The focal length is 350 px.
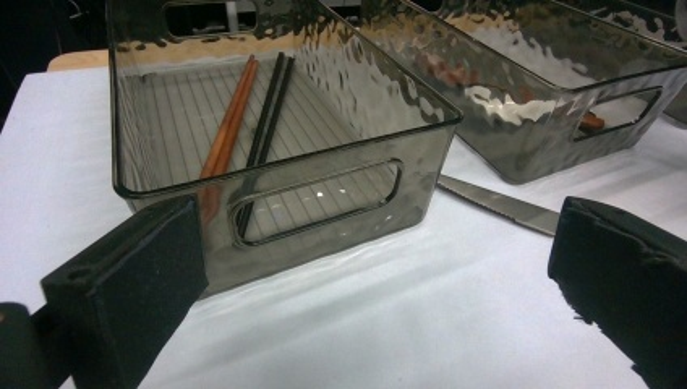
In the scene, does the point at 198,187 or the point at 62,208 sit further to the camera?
the point at 62,208

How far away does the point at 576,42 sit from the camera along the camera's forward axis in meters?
0.329

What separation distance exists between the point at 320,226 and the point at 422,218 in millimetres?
74

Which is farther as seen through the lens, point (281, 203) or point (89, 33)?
point (89, 33)

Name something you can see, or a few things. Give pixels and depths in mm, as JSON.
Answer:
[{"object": "table knife", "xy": [501, 208], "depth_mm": 234}]

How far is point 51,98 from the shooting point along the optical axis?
300mm

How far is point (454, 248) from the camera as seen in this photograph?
211mm

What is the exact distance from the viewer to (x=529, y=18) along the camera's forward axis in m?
0.365

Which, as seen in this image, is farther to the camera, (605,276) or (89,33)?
(89,33)

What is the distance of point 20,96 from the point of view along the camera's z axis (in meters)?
0.299

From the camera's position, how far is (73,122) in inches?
10.93

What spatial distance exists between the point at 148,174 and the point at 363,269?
12.9cm

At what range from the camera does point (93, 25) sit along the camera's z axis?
140.9cm

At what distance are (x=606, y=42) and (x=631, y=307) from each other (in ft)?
1.109

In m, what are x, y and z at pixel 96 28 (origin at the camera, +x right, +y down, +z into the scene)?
(-1.013, -0.684, 1.429)

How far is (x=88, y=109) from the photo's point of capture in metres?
0.292

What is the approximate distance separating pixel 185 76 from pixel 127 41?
2.08 inches

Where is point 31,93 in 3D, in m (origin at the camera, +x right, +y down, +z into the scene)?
(-0.271, -0.089, 0.304)
